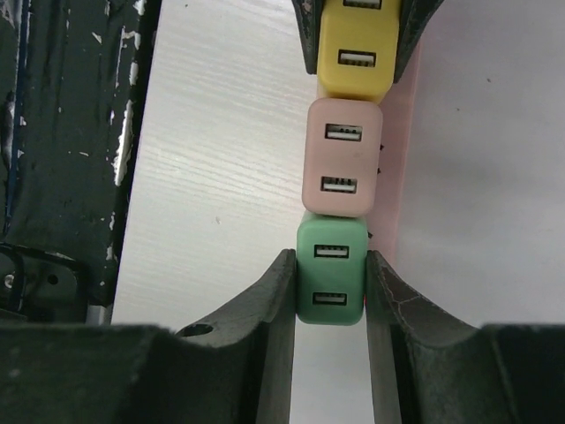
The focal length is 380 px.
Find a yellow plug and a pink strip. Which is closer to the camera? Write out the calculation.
Yellow plug: pixel (359, 33), depth ≈ 12.0 cm
Pink strip: pixel (382, 218), depth ≈ 21.0 cm
Comparison: 12.0 < 21.0
Closer: yellow plug
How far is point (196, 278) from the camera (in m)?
0.22
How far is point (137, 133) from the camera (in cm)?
20.9
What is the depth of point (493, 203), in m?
0.21
